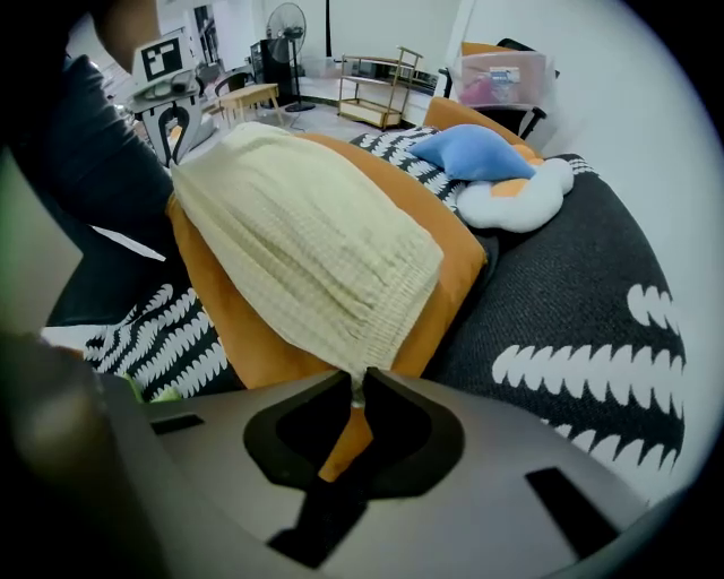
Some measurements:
which one is more distant the spot at pixel x=447, y=188 or the spot at pixel x=453, y=357
The spot at pixel x=447, y=188

Depth of the spot at pixel x=472, y=178 from the viewer?
Around 34.8 cm

Which one's nearer, the spot at pixel x=472, y=153 or the spot at pixel x=492, y=350?
The spot at pixel x=492, y=350

